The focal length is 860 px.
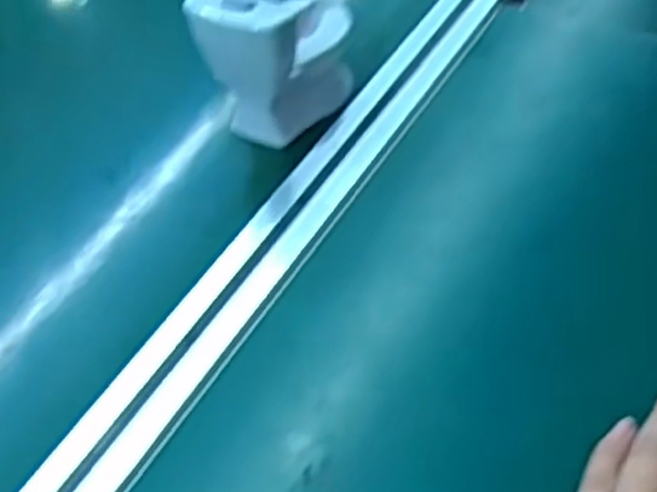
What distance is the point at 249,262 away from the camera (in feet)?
1.561

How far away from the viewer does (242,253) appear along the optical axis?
19.02 inches

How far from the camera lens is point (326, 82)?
0.574 meters

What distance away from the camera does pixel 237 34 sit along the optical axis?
490 mm

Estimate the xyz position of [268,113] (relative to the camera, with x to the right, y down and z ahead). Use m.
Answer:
(-0.037, -0.082, 0.532)

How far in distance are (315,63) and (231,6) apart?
0.209 ft

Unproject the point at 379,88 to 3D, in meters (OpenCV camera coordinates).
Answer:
(0.033, -0.104, 0.573)

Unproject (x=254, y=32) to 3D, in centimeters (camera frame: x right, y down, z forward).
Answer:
(-4.1, -11.9, 48.5)

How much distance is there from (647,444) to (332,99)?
0.311 metres

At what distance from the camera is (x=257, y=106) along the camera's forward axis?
1.745ft

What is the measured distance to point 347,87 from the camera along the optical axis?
1.905ft

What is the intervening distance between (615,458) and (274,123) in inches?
11.35

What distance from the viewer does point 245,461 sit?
0.881m

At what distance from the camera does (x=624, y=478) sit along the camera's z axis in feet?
1.126

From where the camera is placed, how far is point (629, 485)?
34.0 centimetres
